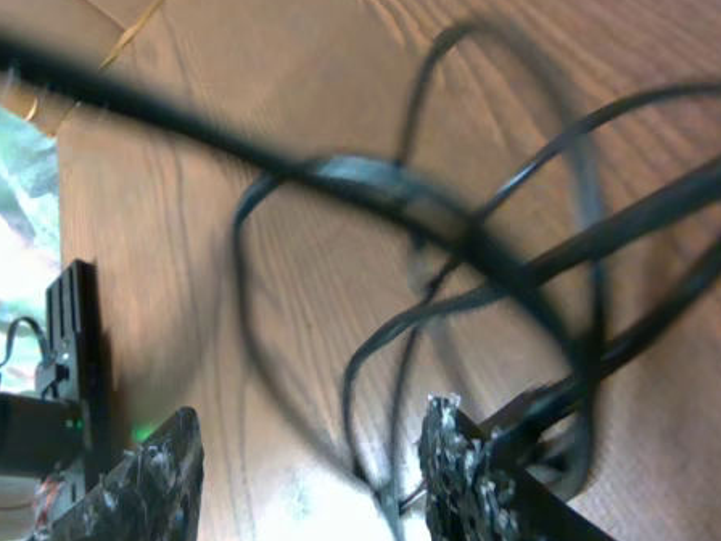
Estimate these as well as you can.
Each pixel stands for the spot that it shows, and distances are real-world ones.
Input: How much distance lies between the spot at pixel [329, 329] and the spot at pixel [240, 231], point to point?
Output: Approx. 13.8 cm.
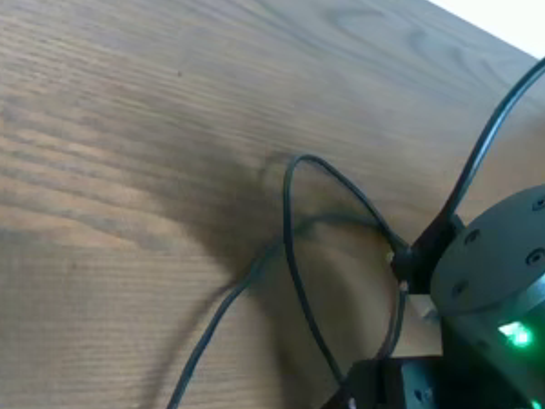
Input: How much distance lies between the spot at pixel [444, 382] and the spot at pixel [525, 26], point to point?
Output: Approx. 72.1 cm.
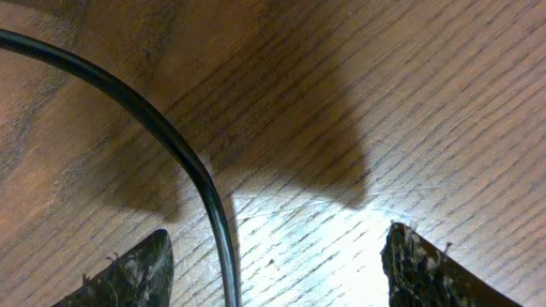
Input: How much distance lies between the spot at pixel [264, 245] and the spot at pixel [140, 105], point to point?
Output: Approx. 5.8 cm.
